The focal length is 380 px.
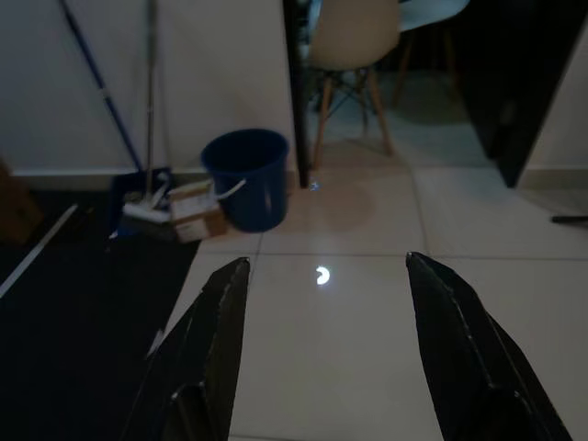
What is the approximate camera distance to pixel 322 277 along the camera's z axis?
1105 mm

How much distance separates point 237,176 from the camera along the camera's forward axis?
3.480 feet

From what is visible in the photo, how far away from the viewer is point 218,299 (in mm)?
86

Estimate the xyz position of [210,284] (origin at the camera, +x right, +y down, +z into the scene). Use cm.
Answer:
(-2.3, 1.7, 9.7)

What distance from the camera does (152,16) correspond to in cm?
103.0

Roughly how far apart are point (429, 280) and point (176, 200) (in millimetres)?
1205

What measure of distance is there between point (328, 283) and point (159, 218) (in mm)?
581

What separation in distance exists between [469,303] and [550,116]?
1.362m

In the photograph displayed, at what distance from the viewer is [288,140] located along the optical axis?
1.278m

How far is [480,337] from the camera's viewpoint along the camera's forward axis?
0.235 feet

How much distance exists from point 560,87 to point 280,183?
87.3 cm

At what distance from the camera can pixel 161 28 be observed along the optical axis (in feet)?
3.470

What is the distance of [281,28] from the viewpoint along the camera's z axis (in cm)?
103.9

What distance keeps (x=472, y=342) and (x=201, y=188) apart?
4.041 feet

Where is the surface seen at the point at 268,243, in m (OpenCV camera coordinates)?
(-0.099, 0.080, 1.217)

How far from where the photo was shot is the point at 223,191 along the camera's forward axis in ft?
3.750

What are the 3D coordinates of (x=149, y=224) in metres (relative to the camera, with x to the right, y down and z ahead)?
(-0.497, 0.018, 1.241)
